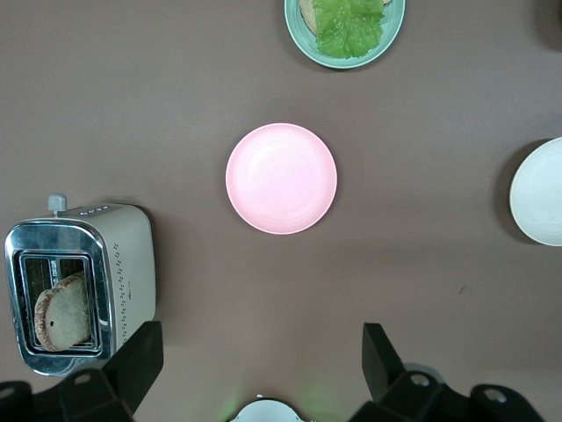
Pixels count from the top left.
- How wide is the pink plate at [282, 178], so I know how far to open the claw (metres)? Leave out the unit.
= 0.199
